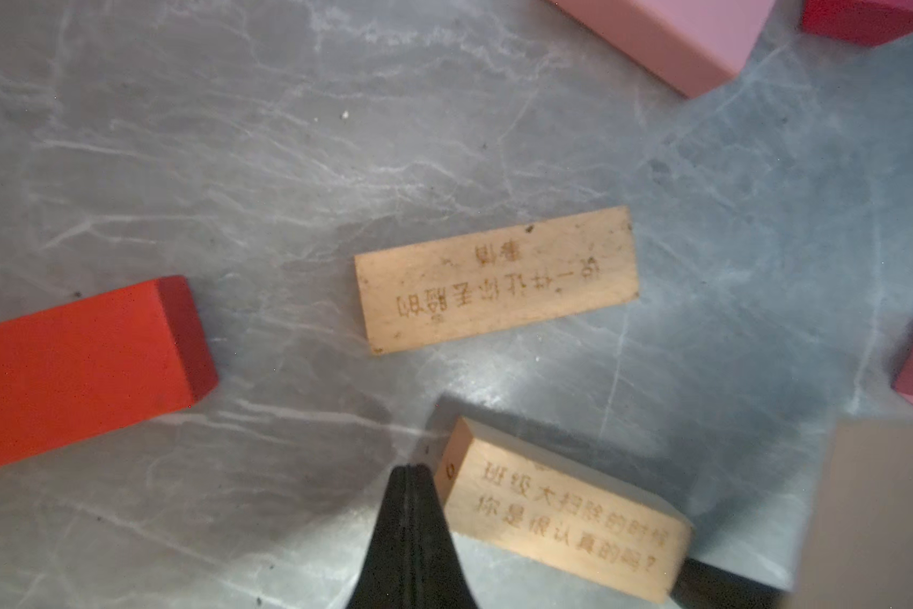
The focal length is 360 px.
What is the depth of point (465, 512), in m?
0.099
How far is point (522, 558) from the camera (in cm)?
11.8
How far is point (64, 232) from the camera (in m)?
0.095
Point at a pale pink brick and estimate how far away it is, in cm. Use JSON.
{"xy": [662, 20], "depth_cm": 9.5}
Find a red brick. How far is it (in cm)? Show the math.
Position in the image: (49, 377)
Endpoints: (32, 314), (73, 443)
Size in the image = sqrt((73 - 32)^2 + (443 - 314)^2) = 135 px
Actual size ≈ 2.9 cm
Distance from the camera = focal length * actual size / size in the image = 360 * 2.9 / 135 = 7.7 cm
